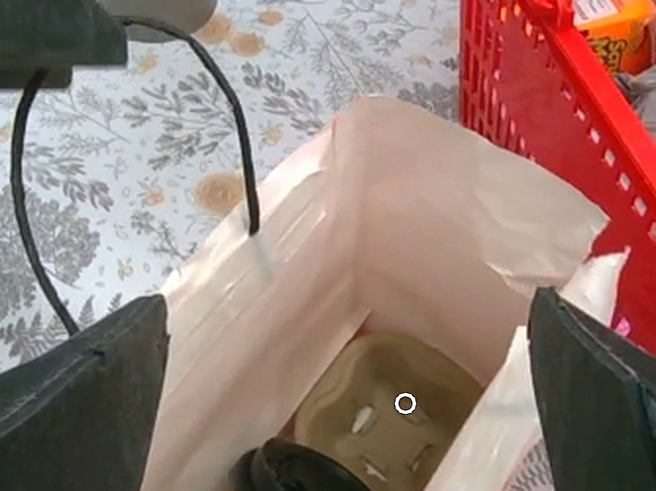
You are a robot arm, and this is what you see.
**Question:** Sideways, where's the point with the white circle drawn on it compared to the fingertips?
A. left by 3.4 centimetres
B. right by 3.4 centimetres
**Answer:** B.

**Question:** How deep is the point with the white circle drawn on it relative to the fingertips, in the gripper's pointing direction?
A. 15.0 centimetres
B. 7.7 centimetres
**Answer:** A.

